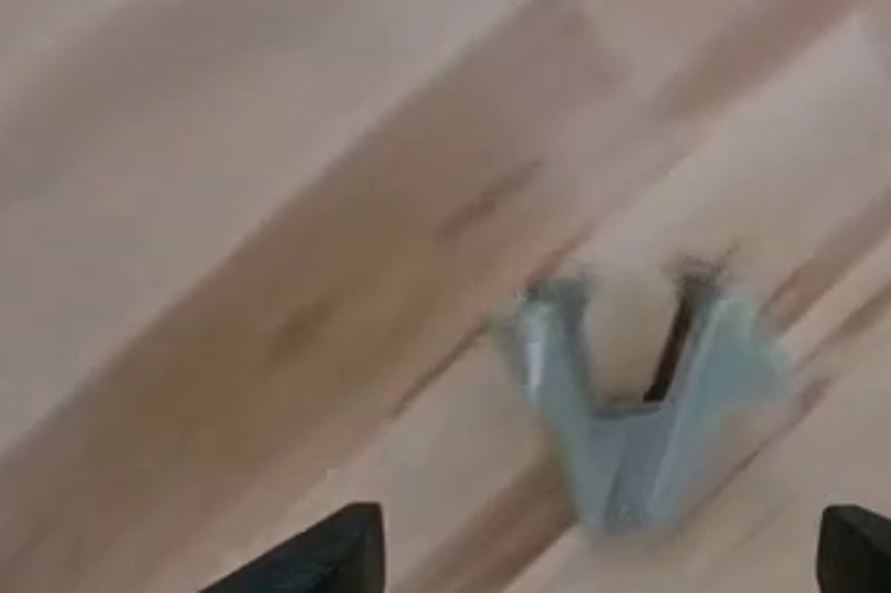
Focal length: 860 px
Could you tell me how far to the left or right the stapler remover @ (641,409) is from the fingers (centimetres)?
It's 1.4 centimetres right.
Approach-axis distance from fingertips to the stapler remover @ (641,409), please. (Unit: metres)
I'd say 0.065 metres.
